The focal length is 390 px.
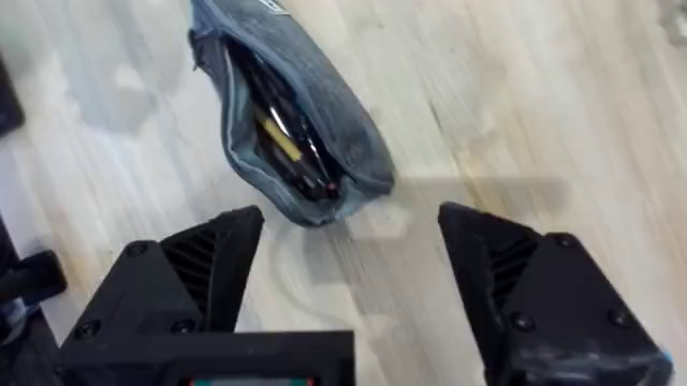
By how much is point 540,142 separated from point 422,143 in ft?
0.332

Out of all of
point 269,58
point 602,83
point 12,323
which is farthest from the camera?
point 12,323

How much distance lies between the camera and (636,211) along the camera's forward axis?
0.337 metres

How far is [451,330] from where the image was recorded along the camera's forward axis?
0.364 meters

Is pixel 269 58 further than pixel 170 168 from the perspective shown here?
No

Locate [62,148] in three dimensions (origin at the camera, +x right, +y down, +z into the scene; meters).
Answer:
(-0.291, -0.040, 0.400)

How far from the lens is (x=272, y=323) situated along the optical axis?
1.261ft

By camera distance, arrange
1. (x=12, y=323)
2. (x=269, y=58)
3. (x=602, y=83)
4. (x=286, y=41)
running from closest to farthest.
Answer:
1. (x=269, y=58)
2. (x=286, y=41)
3. (x=602, y=83)
4. (x=12, y=323)

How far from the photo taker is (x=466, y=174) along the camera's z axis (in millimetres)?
352

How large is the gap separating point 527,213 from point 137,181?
372mm

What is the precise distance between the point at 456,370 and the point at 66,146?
0.444 metres

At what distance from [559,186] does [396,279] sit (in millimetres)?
166

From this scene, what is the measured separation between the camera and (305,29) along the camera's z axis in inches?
14.19

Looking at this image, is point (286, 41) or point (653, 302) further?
point (653, 302)

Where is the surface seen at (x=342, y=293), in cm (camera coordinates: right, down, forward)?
(-0.5, 10.1, 37.4)

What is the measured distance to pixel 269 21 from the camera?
30.1 centimetres

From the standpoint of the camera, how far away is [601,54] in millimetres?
330

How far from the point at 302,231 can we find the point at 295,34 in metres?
0.175

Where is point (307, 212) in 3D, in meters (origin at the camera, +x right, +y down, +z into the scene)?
(-0.033, 0.021, 0.317)

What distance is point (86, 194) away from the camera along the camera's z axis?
0.400m

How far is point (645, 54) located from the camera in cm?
32.6

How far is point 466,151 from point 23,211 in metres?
0.453

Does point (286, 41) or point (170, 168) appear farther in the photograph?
point (170, 168)
